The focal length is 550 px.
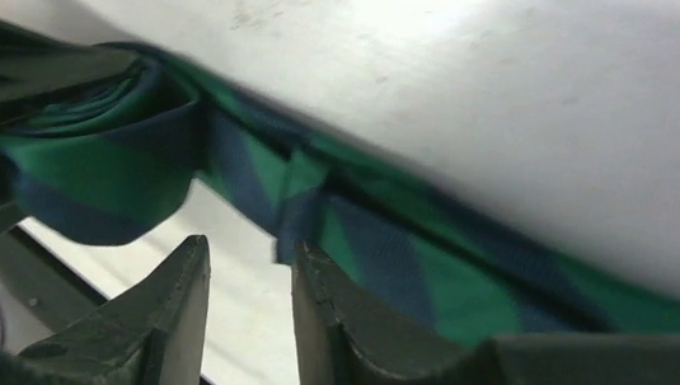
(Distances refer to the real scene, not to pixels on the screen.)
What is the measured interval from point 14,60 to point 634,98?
18.1 cm

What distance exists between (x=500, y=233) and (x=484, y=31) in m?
0.05

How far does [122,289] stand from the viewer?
34.1 cm

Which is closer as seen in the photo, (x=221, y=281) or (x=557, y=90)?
(x=557, y=90)

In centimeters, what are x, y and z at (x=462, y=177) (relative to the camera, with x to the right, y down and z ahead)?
(3.1, -0.4, 14.9)

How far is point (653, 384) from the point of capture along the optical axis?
0.116 feet

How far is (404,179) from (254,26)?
6.2 centimetres

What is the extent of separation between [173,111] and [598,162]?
0.389 feet

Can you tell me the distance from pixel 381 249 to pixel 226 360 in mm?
179

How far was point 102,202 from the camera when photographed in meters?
0.16

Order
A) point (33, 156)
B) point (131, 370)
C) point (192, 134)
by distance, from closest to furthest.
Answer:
point (131, 370) → point (33, 156) → point (192, 134)

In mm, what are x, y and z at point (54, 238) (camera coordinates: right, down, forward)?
(-203, 33, 368)

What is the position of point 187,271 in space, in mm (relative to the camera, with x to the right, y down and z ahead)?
(-31, 16, 110)

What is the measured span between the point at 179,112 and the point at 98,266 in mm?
215

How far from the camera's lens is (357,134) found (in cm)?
16.0

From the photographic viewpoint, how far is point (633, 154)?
0.12 metres

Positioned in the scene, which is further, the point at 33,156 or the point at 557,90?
the point at 33,156

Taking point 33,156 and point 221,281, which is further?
point 221,281

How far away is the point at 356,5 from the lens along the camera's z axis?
5.38 inches

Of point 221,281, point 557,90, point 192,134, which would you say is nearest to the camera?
point 557,90

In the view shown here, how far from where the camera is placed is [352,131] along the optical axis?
6.32 inches

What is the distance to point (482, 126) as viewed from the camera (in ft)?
0.45

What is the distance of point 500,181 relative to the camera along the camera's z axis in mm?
143
